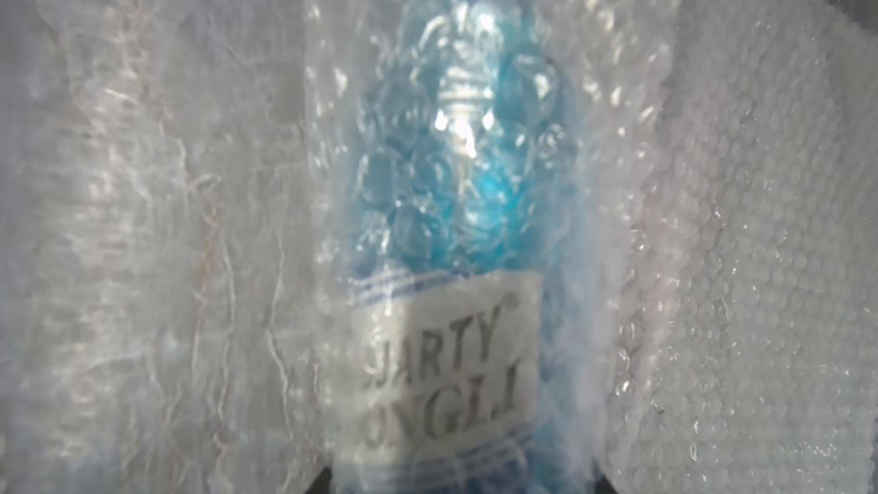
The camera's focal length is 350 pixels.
To face the bubble wrap at pixel (758,299) head-on, the hand should translate 0.130 m to the right and 0.009 m up.
The axial distance from the jaws to the bubble wrap at pixel (758,299) is 0.069 m.
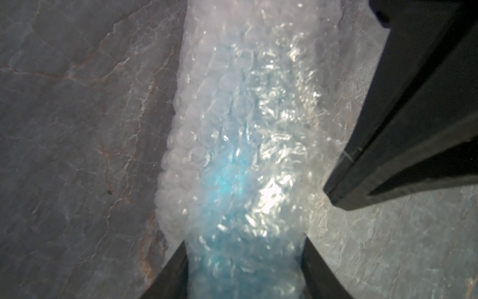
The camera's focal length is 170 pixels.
To face the bubble wrap at pixel (269,81) head-on, the hand should translate 0.011 m to the right and 0.080 m up.
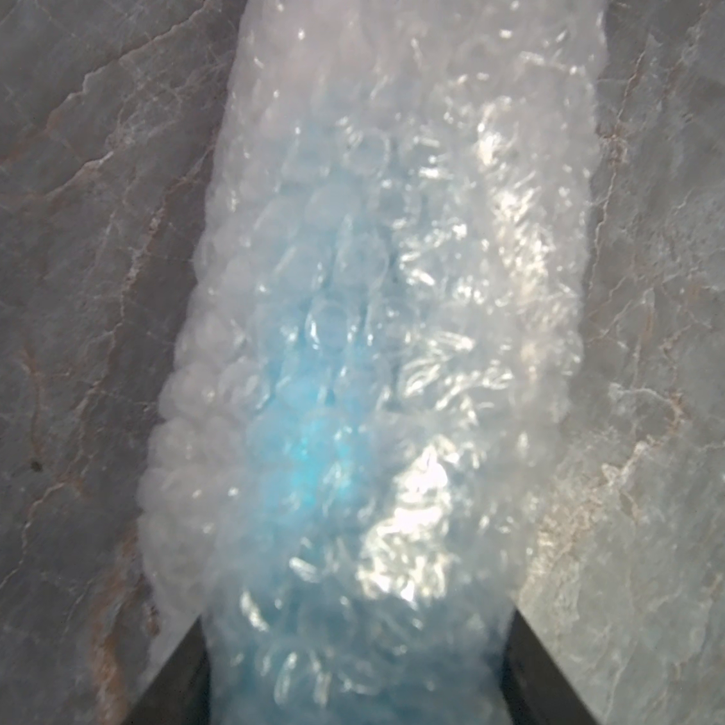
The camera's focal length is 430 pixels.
To face the bubble wrap at pixel (453,297) head-on, the hand should translate 0.016 m to the right and 0.069 m up.
